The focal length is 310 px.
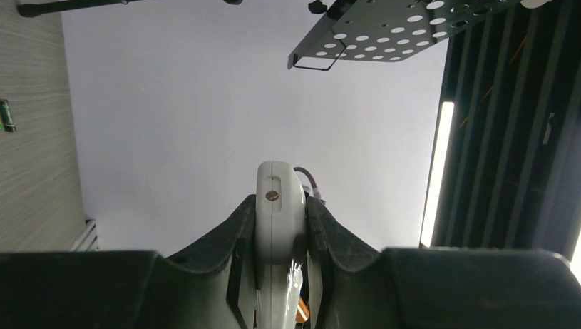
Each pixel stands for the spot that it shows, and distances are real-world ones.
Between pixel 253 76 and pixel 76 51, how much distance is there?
36.2cm

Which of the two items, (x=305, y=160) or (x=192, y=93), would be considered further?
(x=305, y=160)

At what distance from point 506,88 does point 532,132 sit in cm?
36.6

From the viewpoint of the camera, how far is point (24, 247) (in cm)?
43.9

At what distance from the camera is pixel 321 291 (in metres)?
0.078

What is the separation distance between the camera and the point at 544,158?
5.893ft

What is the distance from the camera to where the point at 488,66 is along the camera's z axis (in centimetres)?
213.9

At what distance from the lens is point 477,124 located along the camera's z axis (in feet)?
7.303

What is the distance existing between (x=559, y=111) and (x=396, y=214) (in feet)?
4.905

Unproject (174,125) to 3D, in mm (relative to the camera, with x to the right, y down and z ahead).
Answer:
(-266, -90, 700)

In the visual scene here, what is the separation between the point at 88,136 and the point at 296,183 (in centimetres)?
68.5

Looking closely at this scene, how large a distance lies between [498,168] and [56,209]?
2346 mm

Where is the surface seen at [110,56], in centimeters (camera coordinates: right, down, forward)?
(-37.2, -22.4, 62.7)

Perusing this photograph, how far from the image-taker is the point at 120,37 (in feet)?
2.048

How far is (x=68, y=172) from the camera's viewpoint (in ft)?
1.931

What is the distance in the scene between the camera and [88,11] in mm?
595

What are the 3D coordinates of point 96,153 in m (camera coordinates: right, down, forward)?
(-0.426, -0.024, 0.666)

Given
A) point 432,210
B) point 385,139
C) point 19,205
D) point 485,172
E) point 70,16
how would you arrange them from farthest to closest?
point 432,210 → point 485,172 → point 385,139 → point 70,16 → point 19,205

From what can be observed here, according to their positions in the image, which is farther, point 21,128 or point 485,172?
point 485,172

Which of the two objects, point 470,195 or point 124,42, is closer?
point 124,42

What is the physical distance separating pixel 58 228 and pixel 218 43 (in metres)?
0.484

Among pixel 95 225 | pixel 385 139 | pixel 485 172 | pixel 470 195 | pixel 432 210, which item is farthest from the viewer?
pixel 432 210

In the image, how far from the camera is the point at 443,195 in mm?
2445
